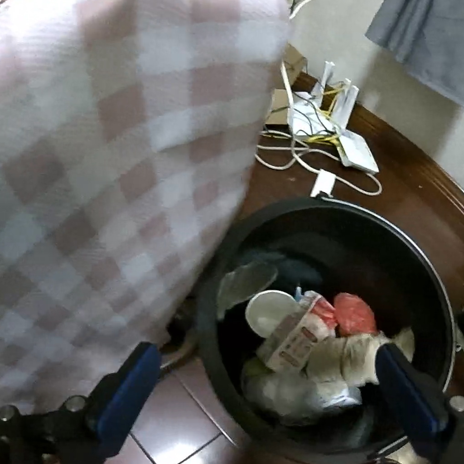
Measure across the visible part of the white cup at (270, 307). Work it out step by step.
Real size ≈ 6.8 cm
Edges: (250, 327), (285, 293)
Size in pixels = √((285 − 250)² + (327 − 293)²) = 49 px
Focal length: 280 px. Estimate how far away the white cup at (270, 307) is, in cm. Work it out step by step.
Distance = focal length × real size ÷ size in pixels = 280 × 6.8 ÷ 49 = 38.9 cm
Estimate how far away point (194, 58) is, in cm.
6.0
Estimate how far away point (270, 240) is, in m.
0.290
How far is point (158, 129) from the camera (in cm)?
7.5
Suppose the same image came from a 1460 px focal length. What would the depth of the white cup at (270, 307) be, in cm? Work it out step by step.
Distance = focal length × real size ÷ size in pixels = 1460 × 6.8 ÷ 49 = 202.6 cm
